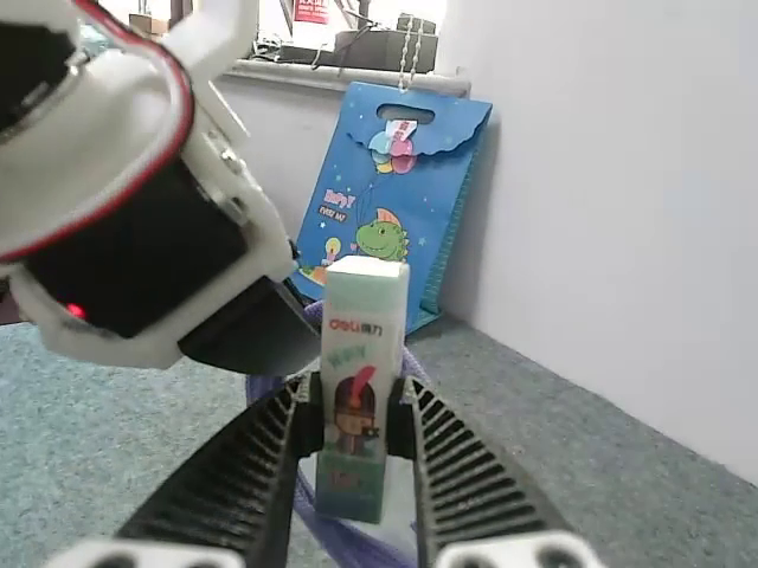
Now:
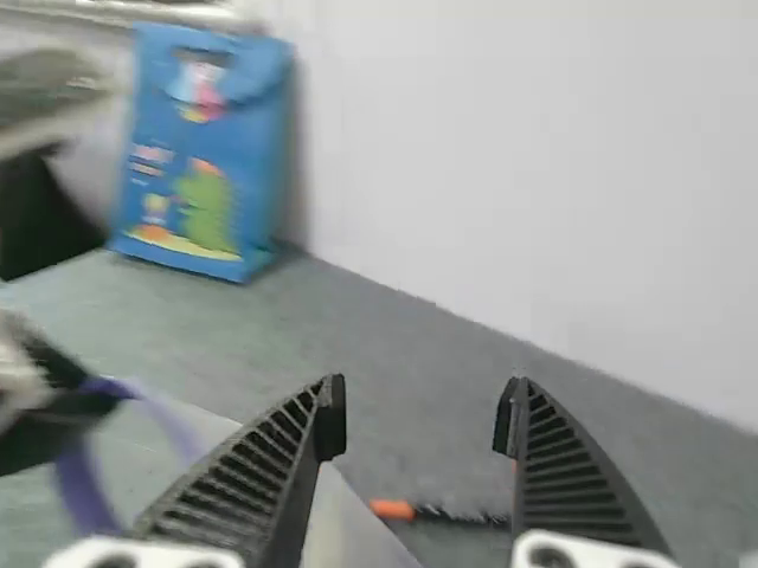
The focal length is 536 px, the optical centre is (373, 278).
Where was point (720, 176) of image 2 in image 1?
out of view
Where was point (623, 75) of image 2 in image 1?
out of view
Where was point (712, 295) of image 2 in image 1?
out of view
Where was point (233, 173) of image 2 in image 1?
[414, 225]
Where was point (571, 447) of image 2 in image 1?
on the gripper
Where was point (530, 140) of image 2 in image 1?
out of view
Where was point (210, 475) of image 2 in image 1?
on the gripper
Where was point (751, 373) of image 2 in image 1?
out of view
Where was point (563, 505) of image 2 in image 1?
on the gripper
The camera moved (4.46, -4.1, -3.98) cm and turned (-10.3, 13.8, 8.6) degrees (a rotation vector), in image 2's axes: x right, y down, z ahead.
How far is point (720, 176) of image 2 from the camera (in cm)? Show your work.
In image 1: out of view, so can't triangulate
Estimated depth ≈ 40.1 cm
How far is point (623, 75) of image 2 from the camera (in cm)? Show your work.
In image 1: out of view, so can't triangulate
Estimated depth ≈ 41.1 cm
